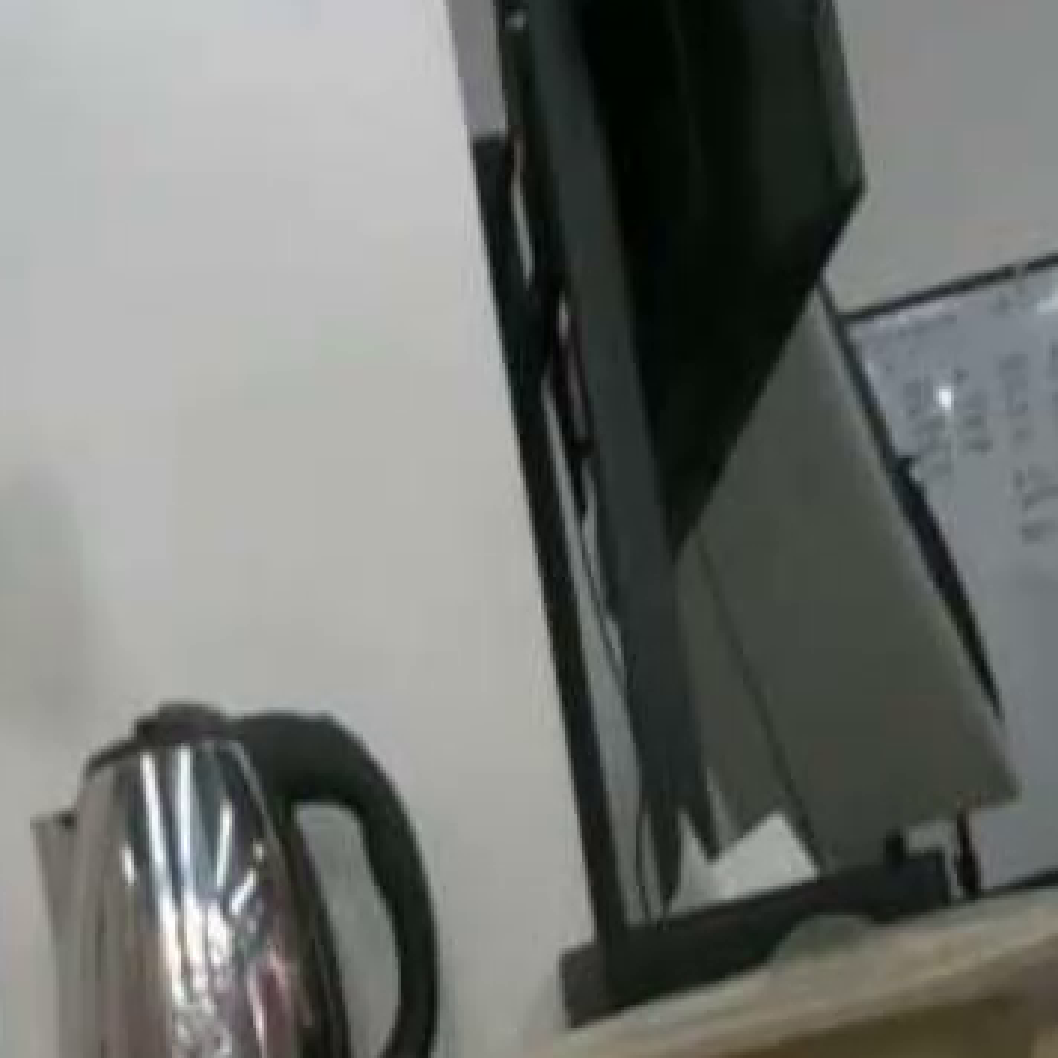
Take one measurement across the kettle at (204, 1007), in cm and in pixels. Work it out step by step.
Real size ≈ 20.1 cm
Endpoints: (64, 1021), (437, 985)
Size in pixels = √((437 − 64)² + (1021 − 985)²) = 375 px
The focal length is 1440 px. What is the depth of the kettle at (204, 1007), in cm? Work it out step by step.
Depth = focal length × real size / size in pixels = 1440 × 20.1 / 375 = 77.2 cm
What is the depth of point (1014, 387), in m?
2.758
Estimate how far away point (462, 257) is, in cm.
92.6
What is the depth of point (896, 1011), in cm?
25.2
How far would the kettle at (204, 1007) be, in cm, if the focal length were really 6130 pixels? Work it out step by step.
Depth = focal length × real size / size in pixels = 6130 × 20.1 / 375 = 328.6 cm
